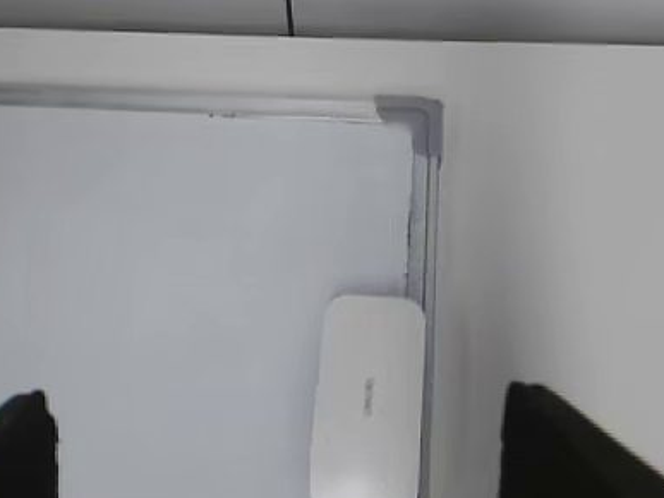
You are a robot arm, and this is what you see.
<question>In the approach direction, what's the distance between the fingertips and the eraser at [368, 406]?</question>
<answer>0.325 m</answer>
<question>Exercise: find the lateral displacement from the fingertips to the eraser at [368, 406].</question>
<answer>0.062 m to the right</answer>
